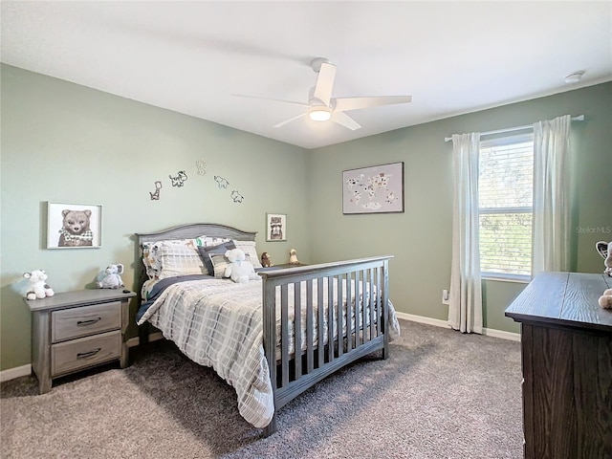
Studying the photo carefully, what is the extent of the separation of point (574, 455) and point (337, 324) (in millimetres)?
1447

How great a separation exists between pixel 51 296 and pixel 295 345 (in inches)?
80.5

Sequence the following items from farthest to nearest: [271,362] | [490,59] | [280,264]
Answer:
[280,264]
[490,59]
[271,362]

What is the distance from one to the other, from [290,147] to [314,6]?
2956 millimetres

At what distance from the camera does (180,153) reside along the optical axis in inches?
135

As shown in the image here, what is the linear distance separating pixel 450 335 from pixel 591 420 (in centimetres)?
252

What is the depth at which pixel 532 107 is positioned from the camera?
3043 mm

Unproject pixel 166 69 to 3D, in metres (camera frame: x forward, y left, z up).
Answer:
(2.46, 1.13, 1.30)

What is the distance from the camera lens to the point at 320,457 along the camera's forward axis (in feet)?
5.03

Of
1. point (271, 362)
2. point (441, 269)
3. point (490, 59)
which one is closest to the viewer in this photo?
point (271, 362)

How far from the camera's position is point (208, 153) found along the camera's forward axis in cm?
369

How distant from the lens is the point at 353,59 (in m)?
2.31

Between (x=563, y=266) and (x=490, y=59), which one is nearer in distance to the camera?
(x=490, y=59)

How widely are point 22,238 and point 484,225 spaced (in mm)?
4352

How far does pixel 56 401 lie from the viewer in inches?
80.5

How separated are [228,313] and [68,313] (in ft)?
4.18

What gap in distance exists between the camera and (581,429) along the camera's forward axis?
93 centimetres

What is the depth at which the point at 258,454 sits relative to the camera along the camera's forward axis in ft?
5.10

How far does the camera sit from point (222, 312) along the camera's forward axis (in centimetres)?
208

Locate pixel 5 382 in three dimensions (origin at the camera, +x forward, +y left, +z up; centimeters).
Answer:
(231, 228, -117)

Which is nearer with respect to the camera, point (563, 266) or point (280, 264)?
point (563, 266)

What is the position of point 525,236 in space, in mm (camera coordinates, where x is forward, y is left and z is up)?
(3125, -2253, -74)

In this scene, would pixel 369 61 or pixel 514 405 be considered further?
pixel 369 61
